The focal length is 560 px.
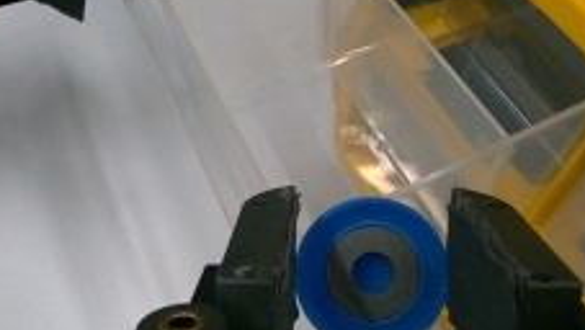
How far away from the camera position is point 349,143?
0.356m

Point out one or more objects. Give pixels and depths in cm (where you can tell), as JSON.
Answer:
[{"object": "small blue ring", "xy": [372, 274]}, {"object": "open drawer", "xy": [287, 47], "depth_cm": 25.0}]

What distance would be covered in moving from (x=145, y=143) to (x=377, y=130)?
206 mm

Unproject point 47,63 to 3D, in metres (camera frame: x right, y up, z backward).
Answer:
(-0.185, 0.077, -0.435)

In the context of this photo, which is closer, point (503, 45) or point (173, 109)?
point (503, 45)

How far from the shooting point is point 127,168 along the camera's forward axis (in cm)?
38.4

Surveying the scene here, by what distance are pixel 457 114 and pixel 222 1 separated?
3.89 inches

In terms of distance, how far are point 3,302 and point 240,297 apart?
31.4 cm

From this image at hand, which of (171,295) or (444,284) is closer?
(444,284)

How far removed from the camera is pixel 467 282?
0.083 meters

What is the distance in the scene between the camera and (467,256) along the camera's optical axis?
0.275 feet

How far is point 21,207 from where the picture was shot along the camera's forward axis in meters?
0.366

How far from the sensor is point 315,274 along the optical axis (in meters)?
0.089

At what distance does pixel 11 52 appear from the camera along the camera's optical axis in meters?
0.439

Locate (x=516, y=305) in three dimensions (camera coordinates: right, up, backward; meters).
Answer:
(0.028, -0.017, -0.067)

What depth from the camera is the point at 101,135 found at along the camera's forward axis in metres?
0.399

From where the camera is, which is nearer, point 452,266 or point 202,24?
point 452,266

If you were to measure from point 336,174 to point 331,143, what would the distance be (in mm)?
27
